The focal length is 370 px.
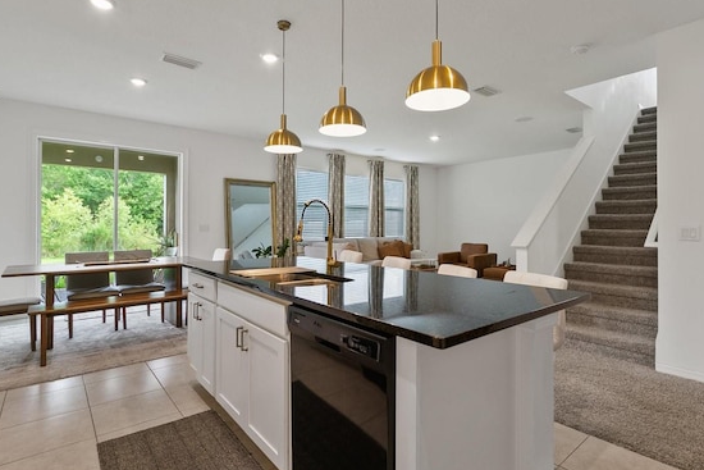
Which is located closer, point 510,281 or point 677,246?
point 510,281

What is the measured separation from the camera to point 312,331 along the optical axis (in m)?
1.41

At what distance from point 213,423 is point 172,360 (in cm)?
129

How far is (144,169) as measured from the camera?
5.76 meters

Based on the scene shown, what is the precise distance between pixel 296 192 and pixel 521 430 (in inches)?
253

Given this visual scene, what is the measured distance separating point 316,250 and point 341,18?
4.80 metres

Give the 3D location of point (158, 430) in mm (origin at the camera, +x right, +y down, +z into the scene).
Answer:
(-1153, 1160, 2215)

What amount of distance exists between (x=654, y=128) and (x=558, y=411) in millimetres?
5319

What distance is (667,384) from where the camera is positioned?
2724 mm

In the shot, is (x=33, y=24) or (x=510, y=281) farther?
(x=33, y=24)

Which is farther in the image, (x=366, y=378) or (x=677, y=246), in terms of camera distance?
(x=677, y=246)

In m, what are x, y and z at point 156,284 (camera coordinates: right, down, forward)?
(-2.18, 0.55, 4.11)

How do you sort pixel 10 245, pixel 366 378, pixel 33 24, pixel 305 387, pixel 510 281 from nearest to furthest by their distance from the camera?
pixel 366 378, pixel 305 387, pixel 510 281, pixel 33 24, pixel 10 245

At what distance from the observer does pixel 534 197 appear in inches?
324

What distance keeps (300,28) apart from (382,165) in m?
5.97

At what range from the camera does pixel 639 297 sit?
140 inches

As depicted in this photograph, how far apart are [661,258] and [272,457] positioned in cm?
325

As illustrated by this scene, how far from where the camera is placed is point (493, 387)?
1.33 metres

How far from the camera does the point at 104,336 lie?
4.02 metres

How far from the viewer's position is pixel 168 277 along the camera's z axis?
4335 mm

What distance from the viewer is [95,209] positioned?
531cm

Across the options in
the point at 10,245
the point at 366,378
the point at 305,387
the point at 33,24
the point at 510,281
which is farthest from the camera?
the point at 10,245

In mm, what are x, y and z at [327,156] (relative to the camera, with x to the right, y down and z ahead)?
(-542, -1700, 7884)
